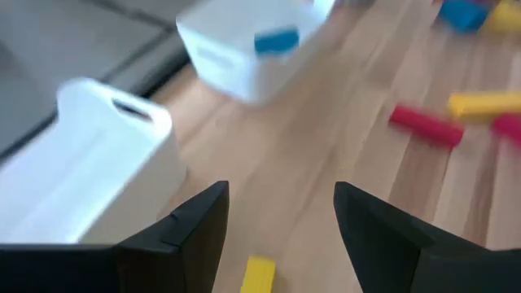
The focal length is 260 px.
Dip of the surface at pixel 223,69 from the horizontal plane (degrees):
87°
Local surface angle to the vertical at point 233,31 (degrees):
4°
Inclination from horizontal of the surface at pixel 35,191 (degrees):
83°
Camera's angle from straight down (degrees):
35°
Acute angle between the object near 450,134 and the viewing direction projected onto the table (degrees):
52°
